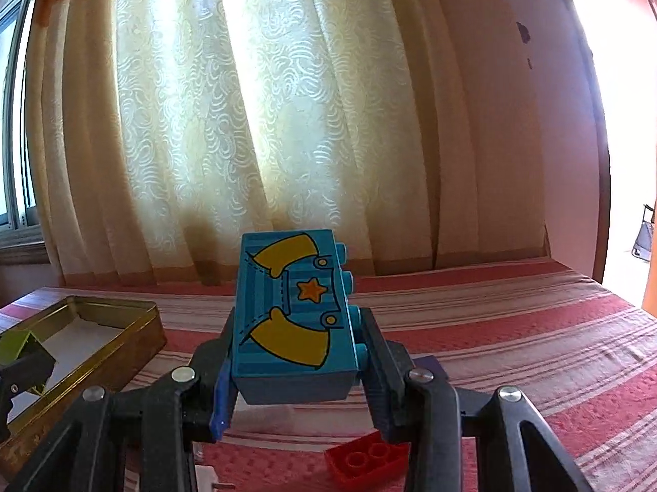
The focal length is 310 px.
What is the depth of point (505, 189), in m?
0.45
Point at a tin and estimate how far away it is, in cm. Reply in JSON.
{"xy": [124, 341], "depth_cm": 27.3}
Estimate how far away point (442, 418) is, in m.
0.06
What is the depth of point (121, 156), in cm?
49.3
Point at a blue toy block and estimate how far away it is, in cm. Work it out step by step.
Location: (292, 316)
Edge pixels: (234, 319), (349, 315)
Size in pixels = √((349 − 234)² + (319 − 315)²) = 115 px
True size ≈ 3.8 cm
Depth = focal length × true size / size in pixels = 310 × 3.8 / 115 = 10.2 cm
